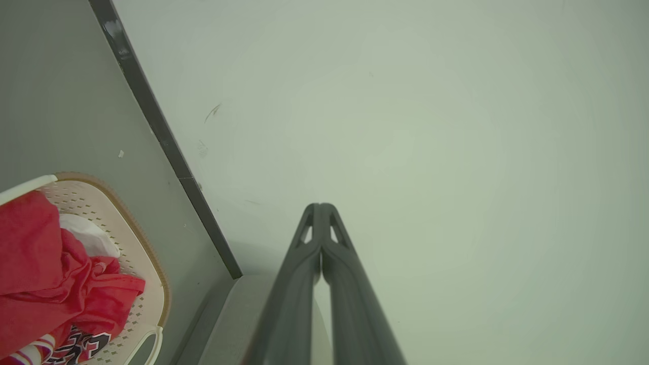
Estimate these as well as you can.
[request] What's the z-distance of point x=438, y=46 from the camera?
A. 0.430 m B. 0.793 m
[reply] A
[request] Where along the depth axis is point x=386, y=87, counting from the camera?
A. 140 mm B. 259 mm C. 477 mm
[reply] C
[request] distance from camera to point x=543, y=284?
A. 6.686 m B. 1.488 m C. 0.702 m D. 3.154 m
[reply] C
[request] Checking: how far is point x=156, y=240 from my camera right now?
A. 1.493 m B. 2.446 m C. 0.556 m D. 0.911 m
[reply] C
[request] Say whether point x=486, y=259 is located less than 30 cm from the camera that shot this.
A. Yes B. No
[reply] B
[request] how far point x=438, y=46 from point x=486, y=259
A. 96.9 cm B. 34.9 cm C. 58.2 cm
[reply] C
